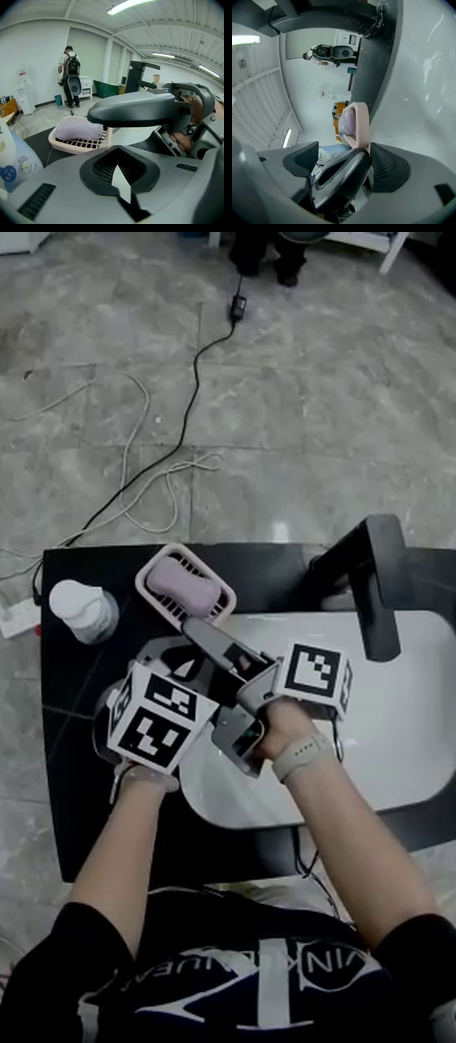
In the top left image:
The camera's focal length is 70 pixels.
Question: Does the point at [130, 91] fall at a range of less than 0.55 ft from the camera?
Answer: no

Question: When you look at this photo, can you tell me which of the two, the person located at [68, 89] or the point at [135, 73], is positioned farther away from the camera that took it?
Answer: person located at [68, 89]

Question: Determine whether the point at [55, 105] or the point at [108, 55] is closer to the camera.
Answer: point at [55, 105]

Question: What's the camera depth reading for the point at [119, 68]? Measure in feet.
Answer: 10.2

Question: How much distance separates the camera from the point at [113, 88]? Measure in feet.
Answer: 8.3

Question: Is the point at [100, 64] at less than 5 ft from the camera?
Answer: no

